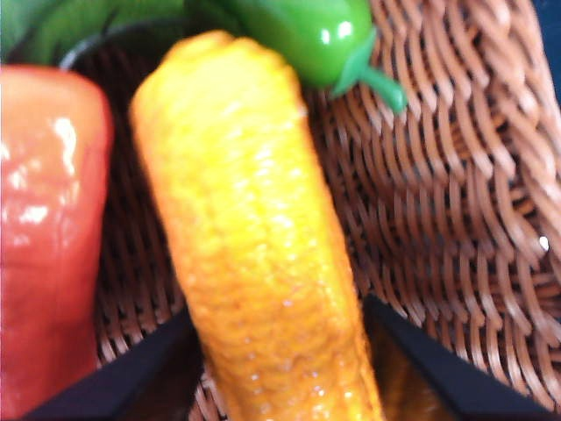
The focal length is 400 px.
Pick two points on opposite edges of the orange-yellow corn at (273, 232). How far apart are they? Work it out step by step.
True size ≈ 4.2 cm
Endpoints: (173, 262), (336, 214)
Size in the image = sqrt((336 - 173)^2 + (262 - 214)^2) = 170 px
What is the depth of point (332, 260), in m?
0.094
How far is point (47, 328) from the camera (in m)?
0.103
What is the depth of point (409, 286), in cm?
13.4
